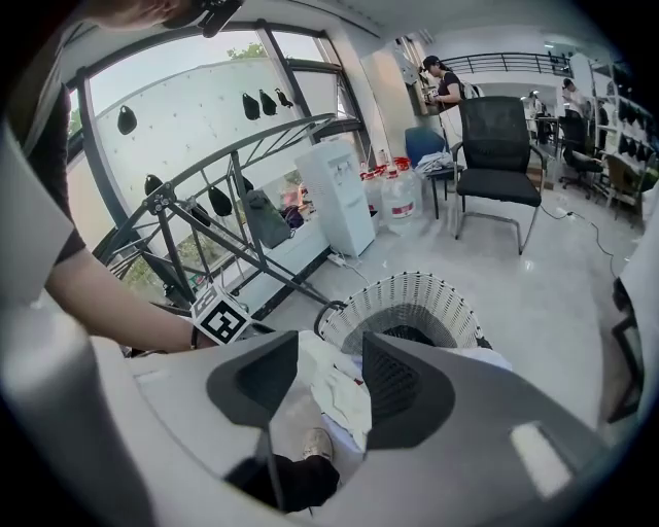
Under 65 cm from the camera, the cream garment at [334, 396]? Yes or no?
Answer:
Yes
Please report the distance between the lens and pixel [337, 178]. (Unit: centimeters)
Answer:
Approximately 92.0 cm
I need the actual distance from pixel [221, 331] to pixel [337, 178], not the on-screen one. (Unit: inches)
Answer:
Approximately 38.2 in
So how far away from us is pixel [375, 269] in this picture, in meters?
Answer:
Approximately 1.077 m
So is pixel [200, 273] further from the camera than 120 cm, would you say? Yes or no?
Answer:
No
